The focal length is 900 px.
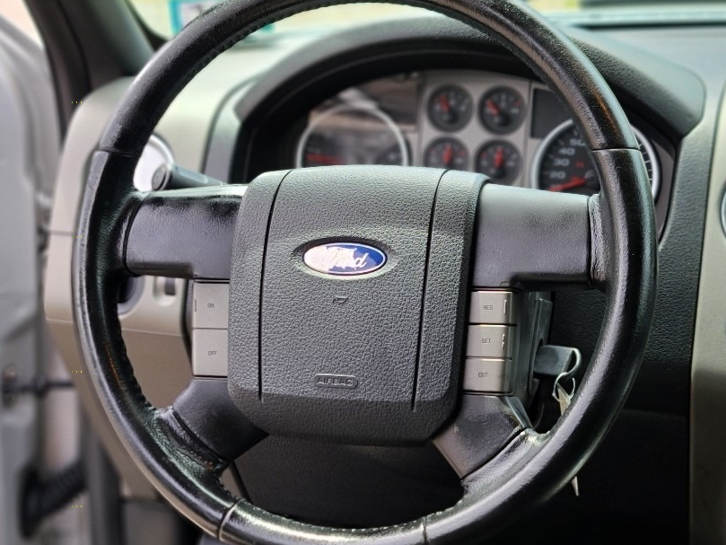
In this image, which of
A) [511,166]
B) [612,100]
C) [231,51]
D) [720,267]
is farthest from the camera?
[231,51]

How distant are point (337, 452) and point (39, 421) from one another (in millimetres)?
924

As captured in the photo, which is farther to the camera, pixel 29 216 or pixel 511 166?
pixel 29 216

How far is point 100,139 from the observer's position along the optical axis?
90cm

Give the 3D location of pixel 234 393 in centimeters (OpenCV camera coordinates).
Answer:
(-13, 12, 88)

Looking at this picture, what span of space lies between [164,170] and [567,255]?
1.45 feet

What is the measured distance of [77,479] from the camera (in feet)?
5.62

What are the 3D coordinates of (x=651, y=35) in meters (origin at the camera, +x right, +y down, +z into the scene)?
(0.45, -0.37, 1.43)

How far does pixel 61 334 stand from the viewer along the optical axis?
4.41 ft

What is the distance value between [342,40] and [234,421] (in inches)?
22.9

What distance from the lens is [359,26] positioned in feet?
4.05

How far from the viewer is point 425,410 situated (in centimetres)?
83

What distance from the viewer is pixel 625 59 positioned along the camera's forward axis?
3.68 feet

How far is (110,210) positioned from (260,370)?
0.23m

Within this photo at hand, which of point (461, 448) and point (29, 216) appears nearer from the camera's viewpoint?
point (461, 448)

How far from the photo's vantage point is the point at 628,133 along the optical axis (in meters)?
0.77

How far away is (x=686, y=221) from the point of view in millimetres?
1073

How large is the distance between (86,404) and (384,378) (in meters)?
0.77

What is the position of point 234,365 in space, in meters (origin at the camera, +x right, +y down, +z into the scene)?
(-0.13, 0.09, 0.88)

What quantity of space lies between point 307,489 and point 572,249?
536 millimetres

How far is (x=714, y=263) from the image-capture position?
3.43ft

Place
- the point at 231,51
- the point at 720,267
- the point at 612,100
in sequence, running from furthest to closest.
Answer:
the point at 231,51 → the point at 720,267 → the point at 612,100

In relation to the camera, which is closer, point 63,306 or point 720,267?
point 720,267
